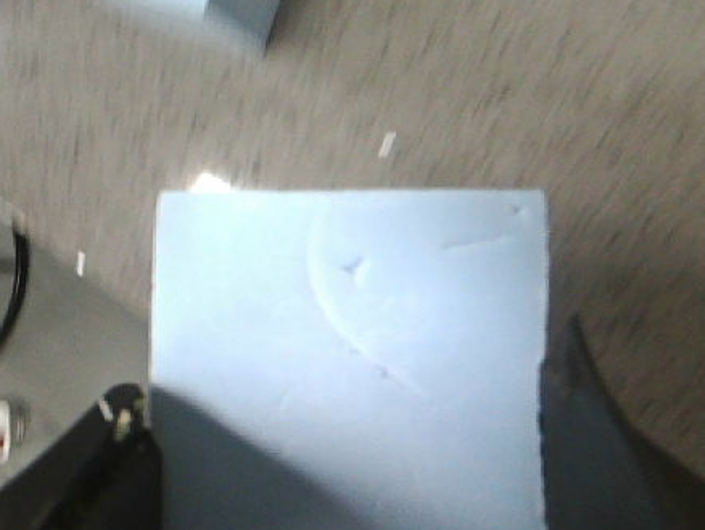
### Depth reading at the point at (604, 480) (centimeters)? Tell me briefly.
About 9.0 cm from the camera.

### Let me know the depth of the point at (427, 277). Answer in centimeters. Answer in a sentence.
It's 11.5 cm away.

### What's the range from the camera to the point at (161, 419) (centimeters)? Answer in a sentence.
The depth is 11.6 cm.

### closest to cam between the point at (353, 60) and the point at (575, 414)? Answer in a sentence.
That's the point at (575, 414).

### Work out how far the point at (351, 68) is from the camera's viewpoint. Answer in centimeters. Answer in a sentence.
It's 29.9 cm away.

### how far is it the point at (427, 277) to the point at (353, 60)
Answer in centimeters. Tell me briefly.
Estimated: 20.0 cm.

